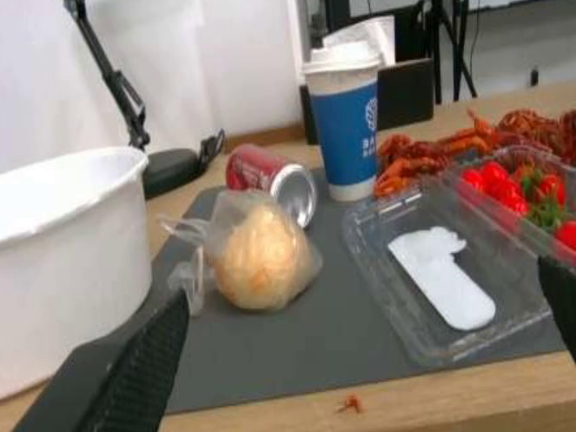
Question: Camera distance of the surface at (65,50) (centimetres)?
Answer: 84.2

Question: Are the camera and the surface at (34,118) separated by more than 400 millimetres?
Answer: Yes.

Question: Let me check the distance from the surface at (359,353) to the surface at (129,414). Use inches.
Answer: 7.8

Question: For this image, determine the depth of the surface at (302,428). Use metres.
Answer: 0.228

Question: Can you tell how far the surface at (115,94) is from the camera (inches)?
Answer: 28.6

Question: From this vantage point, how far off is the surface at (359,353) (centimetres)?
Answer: 26.8

